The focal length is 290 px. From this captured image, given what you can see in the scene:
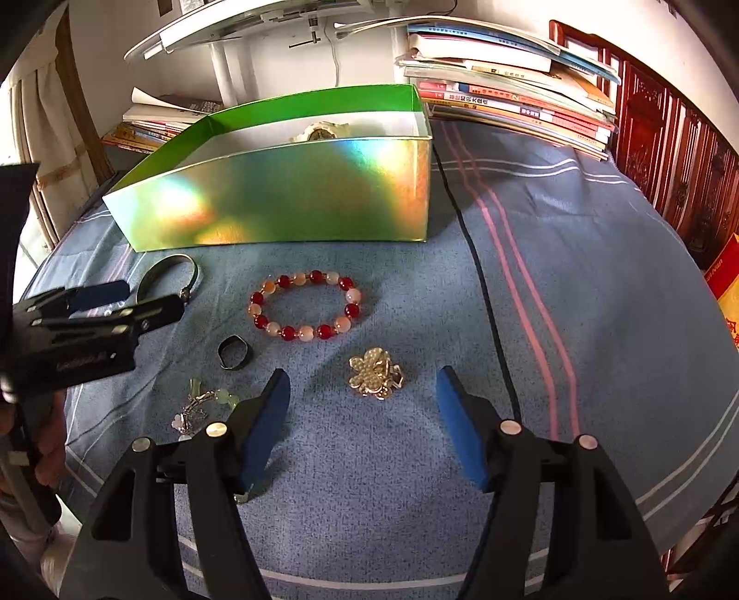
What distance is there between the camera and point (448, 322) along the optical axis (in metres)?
0.14

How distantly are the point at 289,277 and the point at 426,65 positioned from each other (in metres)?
0.33

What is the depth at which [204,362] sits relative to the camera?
0.14m

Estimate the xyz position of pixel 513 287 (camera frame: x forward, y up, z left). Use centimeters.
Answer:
(15.5, 0.8, -8.9)

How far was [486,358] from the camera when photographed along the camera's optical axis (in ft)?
0.42

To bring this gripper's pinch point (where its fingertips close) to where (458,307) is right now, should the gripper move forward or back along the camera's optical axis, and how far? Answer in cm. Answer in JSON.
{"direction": "forward", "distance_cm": 2.1}

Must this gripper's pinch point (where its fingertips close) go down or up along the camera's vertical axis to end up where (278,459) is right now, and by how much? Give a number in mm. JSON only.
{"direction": "down", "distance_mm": 34}

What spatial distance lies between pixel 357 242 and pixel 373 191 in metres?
0.04

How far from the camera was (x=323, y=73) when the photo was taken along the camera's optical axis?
0.44 metres

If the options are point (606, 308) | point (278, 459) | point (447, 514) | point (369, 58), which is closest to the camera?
point (447, 514)

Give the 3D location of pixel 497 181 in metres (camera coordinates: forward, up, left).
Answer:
(0.224, 0.109, -0.122)

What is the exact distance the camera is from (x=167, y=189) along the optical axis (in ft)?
0.52

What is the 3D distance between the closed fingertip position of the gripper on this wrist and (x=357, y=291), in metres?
0.05

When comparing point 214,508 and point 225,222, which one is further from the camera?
point 225,222

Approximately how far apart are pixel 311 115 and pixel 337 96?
0.04 m

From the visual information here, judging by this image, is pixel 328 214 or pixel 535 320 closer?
pixel 535 320

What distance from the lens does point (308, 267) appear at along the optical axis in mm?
180

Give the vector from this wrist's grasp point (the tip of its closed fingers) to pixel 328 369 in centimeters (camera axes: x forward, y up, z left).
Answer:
(0.6, 0.3, 1.9)

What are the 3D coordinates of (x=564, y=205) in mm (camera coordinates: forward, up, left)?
(204, 87, -183)

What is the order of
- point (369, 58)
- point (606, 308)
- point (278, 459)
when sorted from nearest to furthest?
1. point (278, 459)
2. point (606, 308)
3. point (369, 58)

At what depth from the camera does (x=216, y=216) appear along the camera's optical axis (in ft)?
0.58

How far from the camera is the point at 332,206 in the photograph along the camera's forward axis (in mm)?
167

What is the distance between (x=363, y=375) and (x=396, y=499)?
5.7 centimetres

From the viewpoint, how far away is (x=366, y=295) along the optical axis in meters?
0.16

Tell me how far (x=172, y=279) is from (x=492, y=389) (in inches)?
9.08

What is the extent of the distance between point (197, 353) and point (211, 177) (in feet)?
0.36
